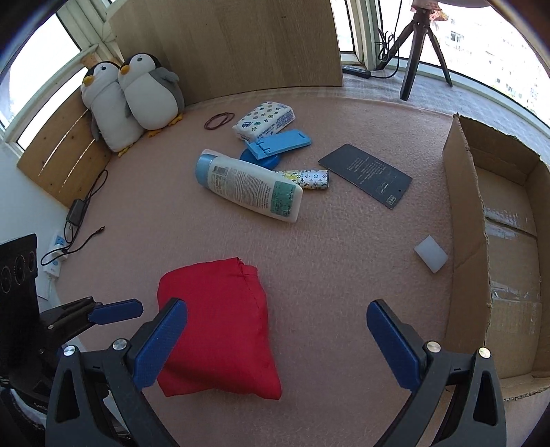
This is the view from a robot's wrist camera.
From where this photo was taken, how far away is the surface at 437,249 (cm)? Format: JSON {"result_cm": 15}
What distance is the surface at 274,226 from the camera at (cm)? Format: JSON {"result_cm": 21}
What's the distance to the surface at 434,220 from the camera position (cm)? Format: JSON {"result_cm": 17}
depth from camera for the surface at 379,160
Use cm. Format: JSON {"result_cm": 21}
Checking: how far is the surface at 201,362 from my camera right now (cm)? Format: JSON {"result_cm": 13}
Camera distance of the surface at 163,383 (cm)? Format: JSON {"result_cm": 13}
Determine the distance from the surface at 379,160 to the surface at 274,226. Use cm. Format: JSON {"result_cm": 14}
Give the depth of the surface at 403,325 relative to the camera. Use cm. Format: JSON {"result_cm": 8}
